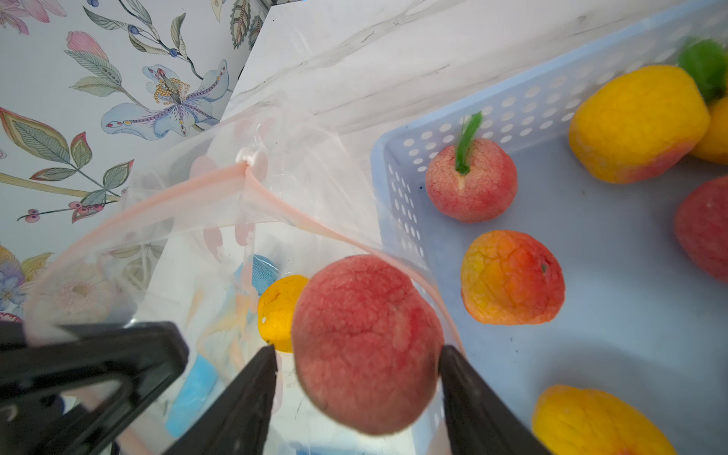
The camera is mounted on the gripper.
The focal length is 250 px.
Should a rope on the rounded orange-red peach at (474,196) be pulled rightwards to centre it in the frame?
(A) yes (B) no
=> B
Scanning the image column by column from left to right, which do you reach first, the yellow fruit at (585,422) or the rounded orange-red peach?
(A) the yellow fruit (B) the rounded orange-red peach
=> B
